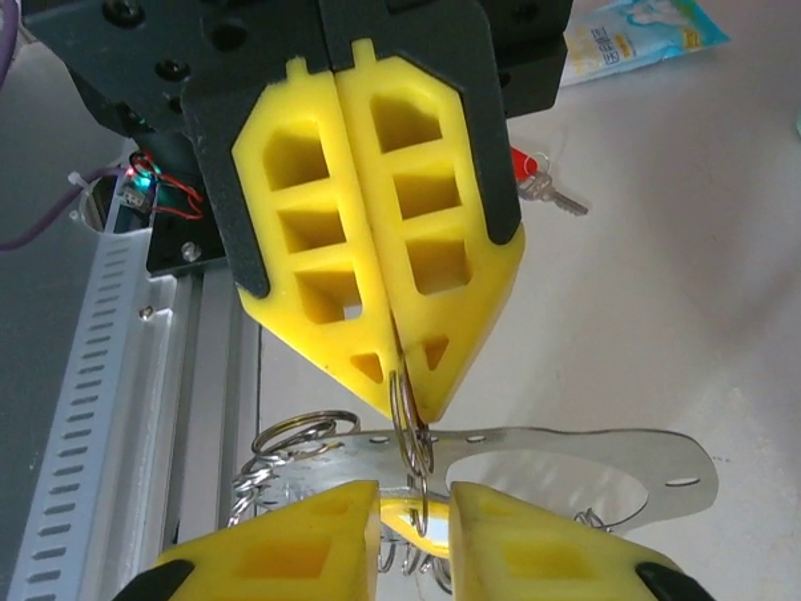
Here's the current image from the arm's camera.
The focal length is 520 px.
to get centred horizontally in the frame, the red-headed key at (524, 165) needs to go left.
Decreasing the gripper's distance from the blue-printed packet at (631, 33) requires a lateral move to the right.
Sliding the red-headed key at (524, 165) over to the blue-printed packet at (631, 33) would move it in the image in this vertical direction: up.
